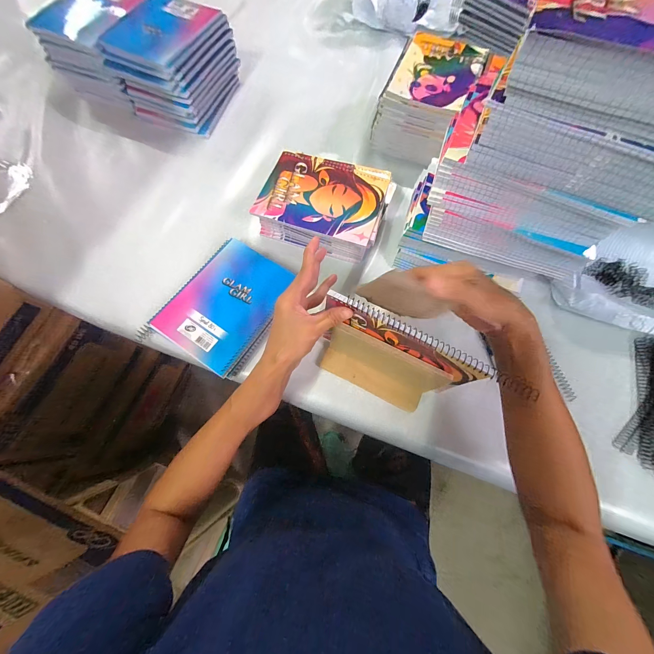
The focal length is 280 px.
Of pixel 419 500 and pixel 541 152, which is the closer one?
pixel 541 152

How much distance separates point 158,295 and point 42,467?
1.792 ft

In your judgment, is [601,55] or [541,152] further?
[541,152]

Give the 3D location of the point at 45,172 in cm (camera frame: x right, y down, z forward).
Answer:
(-59.0, -32.3, 57.7)

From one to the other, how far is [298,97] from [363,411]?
2.358ft

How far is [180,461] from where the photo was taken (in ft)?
1.042

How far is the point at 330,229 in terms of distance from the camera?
1.447ft

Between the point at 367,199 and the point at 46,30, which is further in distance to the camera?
the point at 46,30

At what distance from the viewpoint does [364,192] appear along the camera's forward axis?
1.519 ft

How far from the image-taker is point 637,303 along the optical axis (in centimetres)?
48.7

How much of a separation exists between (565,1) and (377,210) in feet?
0.910

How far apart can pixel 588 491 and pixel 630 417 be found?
261 millimetres

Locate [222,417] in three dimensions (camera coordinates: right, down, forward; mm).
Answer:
(-122, 105, 322)

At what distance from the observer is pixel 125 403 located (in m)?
0.861

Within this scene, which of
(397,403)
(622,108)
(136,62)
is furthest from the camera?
(136,62)

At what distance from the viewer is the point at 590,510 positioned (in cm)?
26.8

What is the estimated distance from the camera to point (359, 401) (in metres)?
0.427

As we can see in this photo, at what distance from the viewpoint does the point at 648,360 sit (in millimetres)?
451

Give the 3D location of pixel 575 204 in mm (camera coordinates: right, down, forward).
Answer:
(256, -126, 283)

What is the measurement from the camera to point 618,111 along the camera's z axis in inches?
8.23

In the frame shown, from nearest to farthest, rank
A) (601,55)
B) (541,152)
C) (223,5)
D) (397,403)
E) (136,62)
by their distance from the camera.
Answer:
(601,55) → (541,152) → (397,403) → (136,62) → (223,5)

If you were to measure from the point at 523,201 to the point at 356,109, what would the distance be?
53.2 centimetres

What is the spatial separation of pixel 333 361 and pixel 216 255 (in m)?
0.274
